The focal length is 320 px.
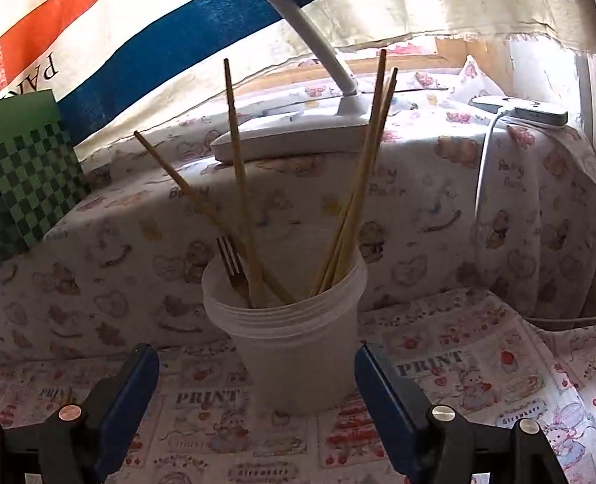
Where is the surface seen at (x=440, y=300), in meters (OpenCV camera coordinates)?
(0.131, 0.051, 0.271)

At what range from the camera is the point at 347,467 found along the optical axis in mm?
158

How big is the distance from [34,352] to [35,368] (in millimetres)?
20

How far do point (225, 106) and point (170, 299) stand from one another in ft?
0.639

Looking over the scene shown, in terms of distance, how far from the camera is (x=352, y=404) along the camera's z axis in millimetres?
201

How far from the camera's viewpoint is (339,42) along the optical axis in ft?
0.656

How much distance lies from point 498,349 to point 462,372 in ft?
0.126

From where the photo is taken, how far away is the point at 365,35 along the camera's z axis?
176 mm

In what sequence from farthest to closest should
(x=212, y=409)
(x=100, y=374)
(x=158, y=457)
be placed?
(x=100, y=374) > (x=212, y=409) > (x=158, y=457)

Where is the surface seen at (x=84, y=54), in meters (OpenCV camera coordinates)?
(-0.223, -0.213, 0.251)

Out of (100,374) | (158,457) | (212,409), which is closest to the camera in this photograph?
(158,457)

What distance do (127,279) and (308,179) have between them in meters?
0.167

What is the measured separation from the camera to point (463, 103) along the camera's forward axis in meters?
0.283

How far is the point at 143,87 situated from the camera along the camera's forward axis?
0.275 m

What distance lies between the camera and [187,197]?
0.705ft

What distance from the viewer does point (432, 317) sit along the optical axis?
25.7cm

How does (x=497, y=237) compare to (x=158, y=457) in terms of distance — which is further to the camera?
(x=497, y=237)

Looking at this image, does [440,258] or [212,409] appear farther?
[440,258]

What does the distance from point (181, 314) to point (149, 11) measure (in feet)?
0.978

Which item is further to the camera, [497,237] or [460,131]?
[497,237]

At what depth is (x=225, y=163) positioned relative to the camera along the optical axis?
24.4cm

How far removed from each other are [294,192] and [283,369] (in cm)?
11.8

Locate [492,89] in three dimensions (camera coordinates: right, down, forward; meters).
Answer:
(0.230, -0.177, 0.295)
